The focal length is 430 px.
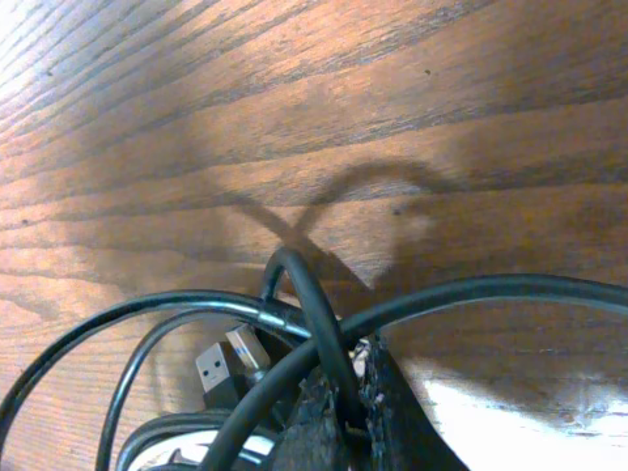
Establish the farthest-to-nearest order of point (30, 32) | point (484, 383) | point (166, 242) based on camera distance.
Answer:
point (30, 32)
point (166, 242)
point (484, 383)

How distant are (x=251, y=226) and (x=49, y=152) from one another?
0.393 feet

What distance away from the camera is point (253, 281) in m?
0.131

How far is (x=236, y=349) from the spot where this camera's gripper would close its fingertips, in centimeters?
4.9

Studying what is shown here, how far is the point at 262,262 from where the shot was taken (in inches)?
5.02

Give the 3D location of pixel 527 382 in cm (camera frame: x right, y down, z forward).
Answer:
(4.6, 3.2, 8.8)

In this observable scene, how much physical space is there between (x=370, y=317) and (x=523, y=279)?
33 millimetres

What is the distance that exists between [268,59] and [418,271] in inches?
2.68

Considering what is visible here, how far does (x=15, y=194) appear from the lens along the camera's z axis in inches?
8.57

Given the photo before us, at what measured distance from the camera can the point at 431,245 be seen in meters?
0.095

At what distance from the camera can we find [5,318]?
9.92 inches

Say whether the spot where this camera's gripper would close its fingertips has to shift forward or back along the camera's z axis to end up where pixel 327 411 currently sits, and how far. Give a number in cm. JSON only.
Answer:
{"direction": "back", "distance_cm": 2.3}

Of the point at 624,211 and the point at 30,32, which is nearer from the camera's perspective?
the point at 624,211

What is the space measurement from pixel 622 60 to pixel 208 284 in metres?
0.125

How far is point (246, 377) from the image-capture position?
0.432 ft

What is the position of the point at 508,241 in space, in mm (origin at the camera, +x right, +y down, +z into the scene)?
(40, 1, 85)

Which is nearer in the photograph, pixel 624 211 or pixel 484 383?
pixel 624 211

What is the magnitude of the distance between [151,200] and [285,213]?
0.201 feet

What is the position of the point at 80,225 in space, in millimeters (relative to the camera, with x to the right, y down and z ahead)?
(-98, -4, 186)

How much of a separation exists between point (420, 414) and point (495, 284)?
0.105 feet

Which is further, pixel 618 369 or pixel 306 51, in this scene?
pixel 306 51

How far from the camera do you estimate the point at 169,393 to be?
16.9cm

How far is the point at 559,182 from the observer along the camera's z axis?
0.256 ft

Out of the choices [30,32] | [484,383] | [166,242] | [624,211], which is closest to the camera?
[624,211]

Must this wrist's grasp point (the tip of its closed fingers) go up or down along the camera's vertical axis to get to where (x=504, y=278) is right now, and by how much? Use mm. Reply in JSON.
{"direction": "up", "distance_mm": 26}

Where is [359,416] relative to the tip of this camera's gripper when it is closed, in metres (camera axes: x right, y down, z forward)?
(0.001, -0.004, -0.024)

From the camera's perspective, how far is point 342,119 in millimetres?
104
